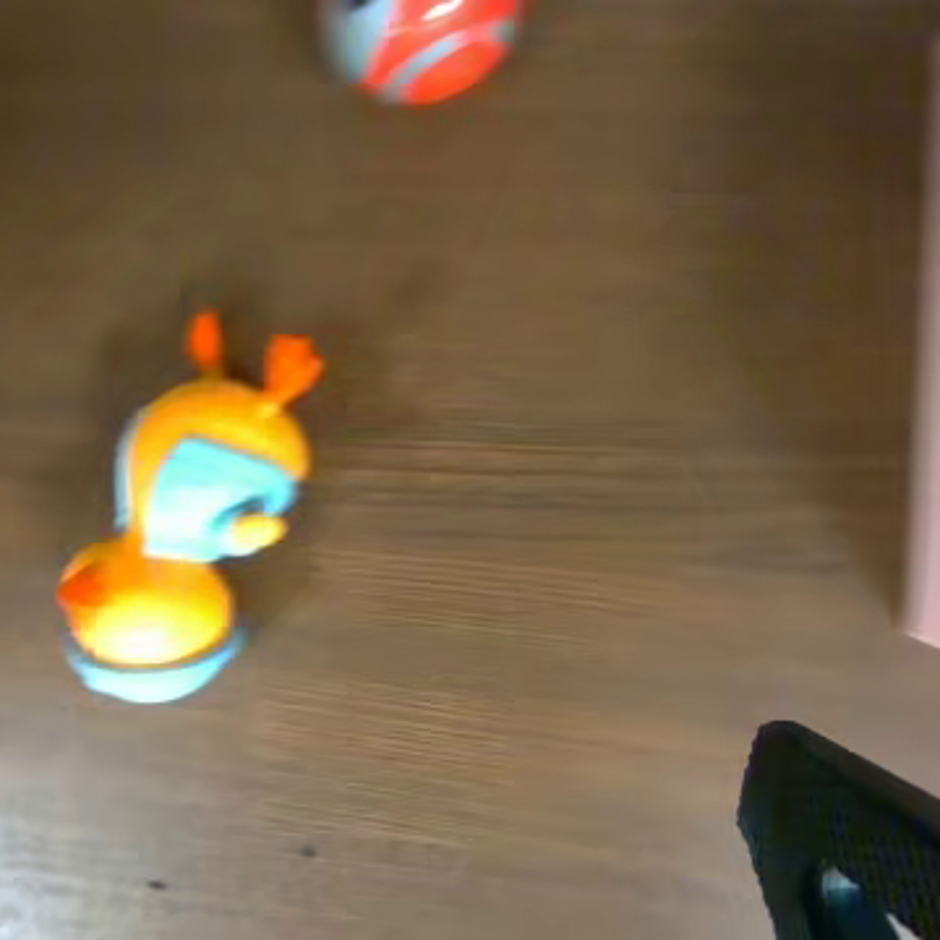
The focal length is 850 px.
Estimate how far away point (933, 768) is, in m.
0.26
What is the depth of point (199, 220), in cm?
30.4
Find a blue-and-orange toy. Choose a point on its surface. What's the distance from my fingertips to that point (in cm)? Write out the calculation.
Where the fingertips would meet: at (347, 773), depth ~ 9.5 cm
Blue-and-orange toy: at (218, 458), depth ~ 24.5 cm
Ahead = object depth - fingertip depth = 24.5 - 9.5 = 15.0 cm
Right of the fingertips ~ -3.9 cm
Down from the fingertips ~ -3.8 cm
Distance = sqrt(ahead**2 + right**2 + down**2) = sqrt(15.0**2 + (-3.9)**2 + (-3.8)**2) = 16.0 cm
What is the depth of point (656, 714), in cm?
27.4
